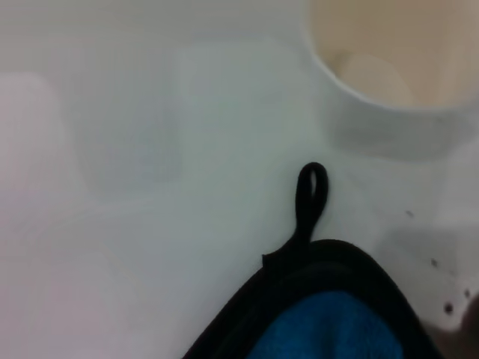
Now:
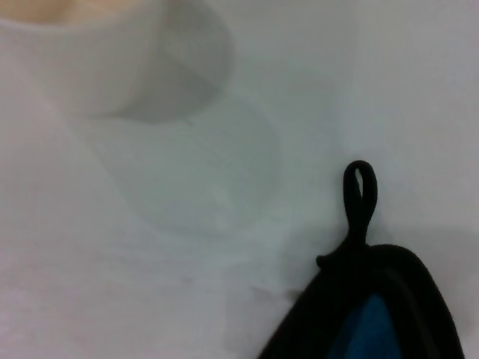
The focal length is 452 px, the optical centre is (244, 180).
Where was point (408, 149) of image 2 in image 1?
out of view
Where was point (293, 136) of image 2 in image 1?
out of view
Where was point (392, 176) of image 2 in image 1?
out of view
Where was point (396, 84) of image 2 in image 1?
out of view
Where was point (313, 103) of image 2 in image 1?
out of view
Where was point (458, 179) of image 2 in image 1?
out of view
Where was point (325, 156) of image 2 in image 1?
out of view
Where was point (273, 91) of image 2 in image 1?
out of view
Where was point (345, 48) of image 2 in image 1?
out of view
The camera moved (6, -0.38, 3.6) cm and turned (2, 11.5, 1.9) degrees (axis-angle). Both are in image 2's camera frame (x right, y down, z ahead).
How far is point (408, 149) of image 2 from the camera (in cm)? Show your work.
Same point in image 1: out of view, so can't triangulate
Depth: about 22.5 cm
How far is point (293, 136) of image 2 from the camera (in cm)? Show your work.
Same point in image 1: out of view, so can't triangulate
Depth: about 21.5 cm
